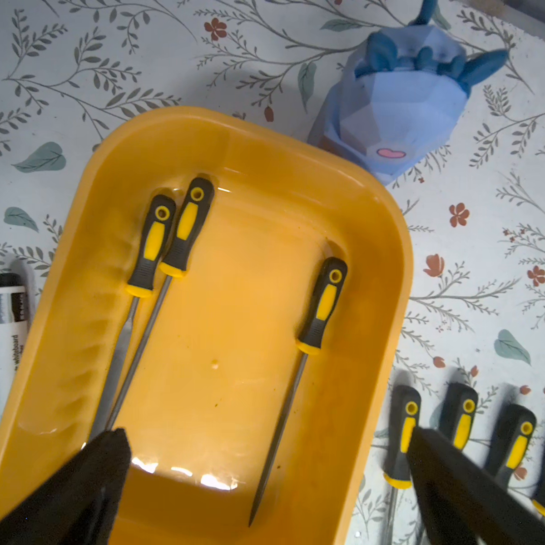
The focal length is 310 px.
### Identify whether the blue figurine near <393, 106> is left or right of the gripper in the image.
right

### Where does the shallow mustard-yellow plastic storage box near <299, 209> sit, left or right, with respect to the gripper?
right

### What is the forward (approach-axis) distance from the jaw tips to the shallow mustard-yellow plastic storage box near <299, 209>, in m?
0.141

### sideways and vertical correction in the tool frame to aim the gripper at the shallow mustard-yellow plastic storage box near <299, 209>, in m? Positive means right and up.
0.024, 0.030

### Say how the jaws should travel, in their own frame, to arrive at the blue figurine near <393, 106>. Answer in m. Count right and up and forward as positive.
0.053, 0.088, 0.078

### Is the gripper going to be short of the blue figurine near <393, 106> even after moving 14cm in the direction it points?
nope

